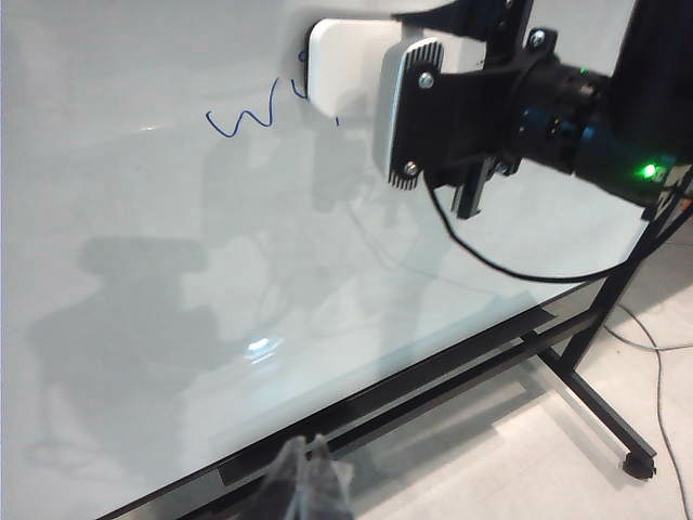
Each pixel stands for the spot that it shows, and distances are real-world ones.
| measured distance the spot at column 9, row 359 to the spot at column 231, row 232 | 18 cm |
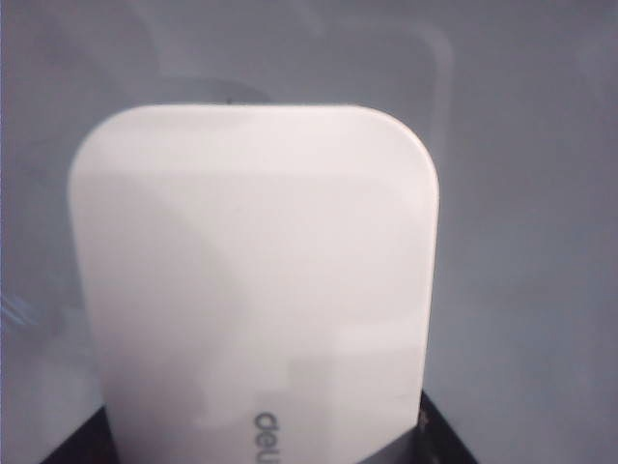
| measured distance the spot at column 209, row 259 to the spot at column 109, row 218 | 2 cm |
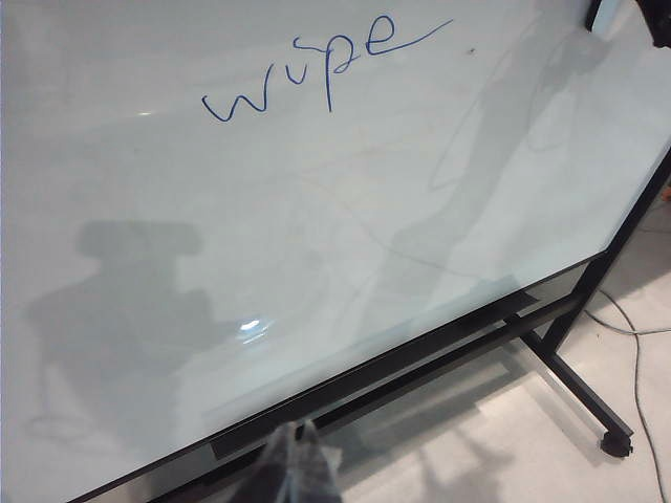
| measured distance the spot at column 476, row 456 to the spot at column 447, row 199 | 86 cm |
